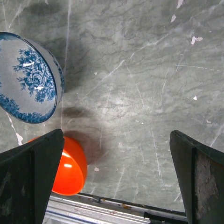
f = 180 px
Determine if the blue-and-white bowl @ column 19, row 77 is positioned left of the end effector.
yes
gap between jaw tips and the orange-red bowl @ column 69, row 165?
approximately 22.1 cm
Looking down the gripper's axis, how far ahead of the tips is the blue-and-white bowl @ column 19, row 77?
approximately 13.3 cm
